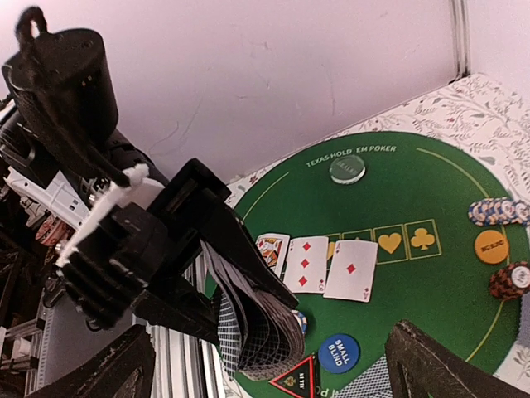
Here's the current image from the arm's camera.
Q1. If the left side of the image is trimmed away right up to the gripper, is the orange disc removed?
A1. no

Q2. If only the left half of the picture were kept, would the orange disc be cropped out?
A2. yes

